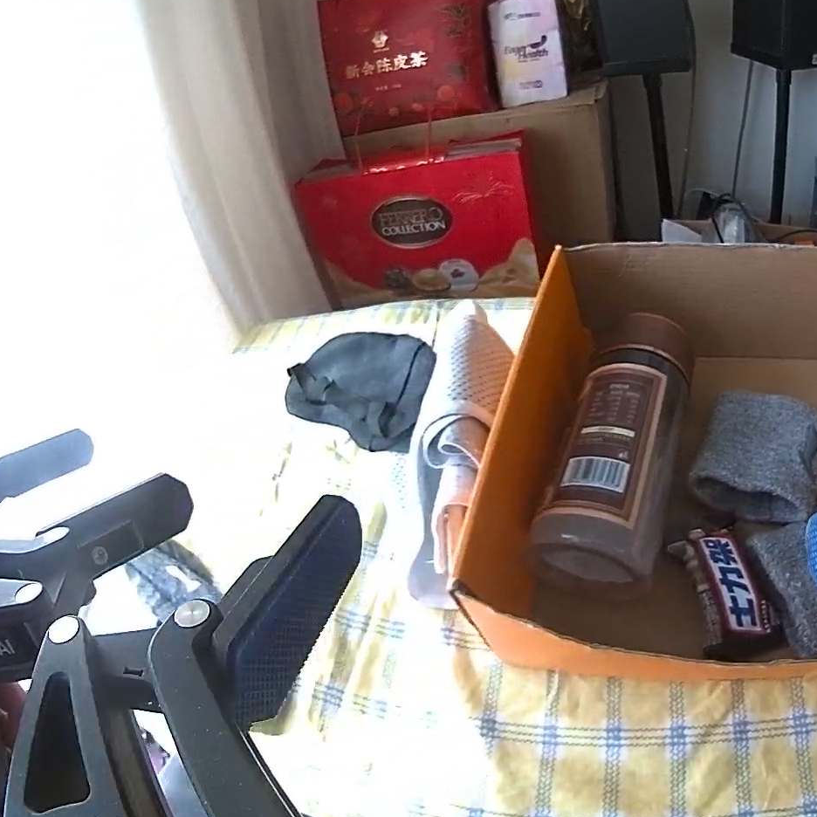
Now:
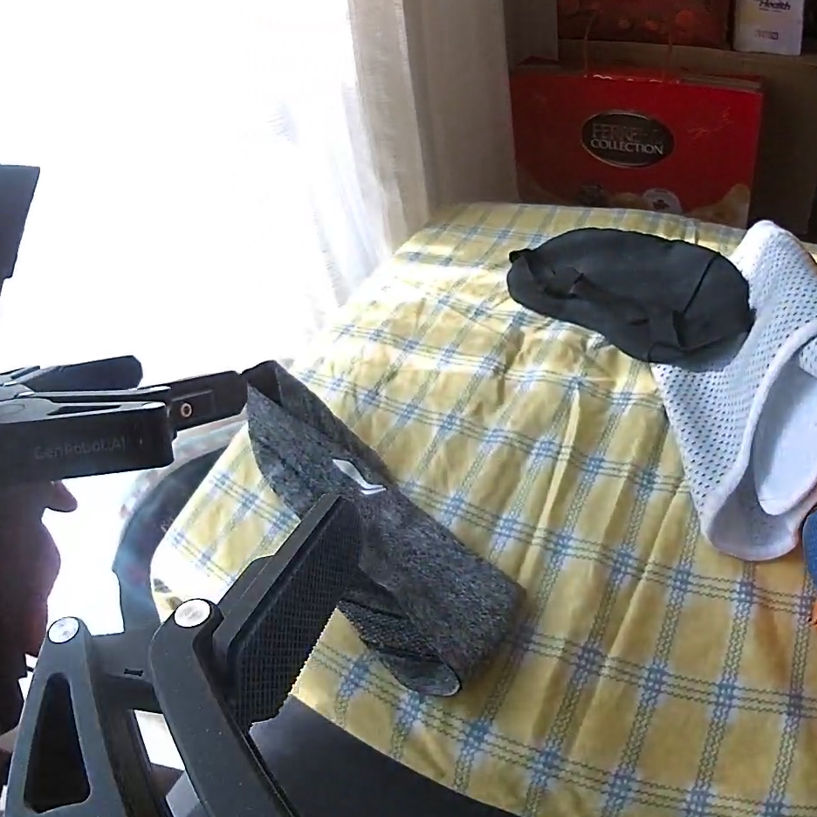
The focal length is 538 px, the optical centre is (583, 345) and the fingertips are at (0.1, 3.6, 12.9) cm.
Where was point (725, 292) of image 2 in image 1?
[422, 380]
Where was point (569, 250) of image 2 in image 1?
[327, 358]
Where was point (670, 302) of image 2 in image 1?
[389, 395]
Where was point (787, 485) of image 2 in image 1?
[437, 551]
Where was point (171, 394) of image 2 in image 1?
[75, 540]
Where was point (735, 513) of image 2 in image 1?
[423, 573]
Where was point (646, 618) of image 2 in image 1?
[371, 661]
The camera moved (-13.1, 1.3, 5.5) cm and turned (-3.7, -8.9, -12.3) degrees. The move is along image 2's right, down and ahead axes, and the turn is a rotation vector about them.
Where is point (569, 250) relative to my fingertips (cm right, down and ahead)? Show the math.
Same point in image 1: (327, 358)
Lens distortion: too large to triangulate
Estimated depth ≈ 37.6 cm
Right of the camera = (x - centre x) · depth / focal length = (569 - 583) · 37.6 / 538 = -1.0 cm
Down from the camera = (y - centre y) · depth / focal length = (250 - 345) · 37.6 / 538 = -6.6 cm
Offset = (right, down, depth) - fingertips = (-1.0, -6.6, 37.6) - (0.1, 3.6, 12.9) = (-1.1, -10.2, 24.7) cm
Between the fingers? no
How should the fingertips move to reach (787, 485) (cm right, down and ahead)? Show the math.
Same point in image 1: (437, 551)
Lens distortion: too large to triangulate
Estimated depth ≈ 19.8 cm
Right of the camera ≈ 8.1 cm
Down from the camera ≈ 5.6 cm
Offset = (right, down, depth) - fingertips = (8.1, 5.6, 19.8) - (0.1, 3.6, 12.9) = (8.0, 2.0, 6.9) cm
Between the fingers? no
